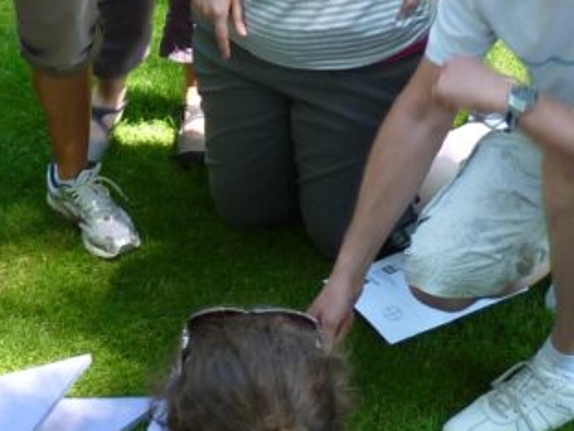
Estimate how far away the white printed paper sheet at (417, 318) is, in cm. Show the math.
Opposite edges: (355, 309), (514, 295)
Physical span ≈ 37.4 cm
Span in the image = √((514 - 355)² + (309 - 295)²) = 160 px
Focal length ≈ 1570 px
Depth = focal length × physical span / span in the image = 1570 × 37.4 / 160 = 367.0 cm
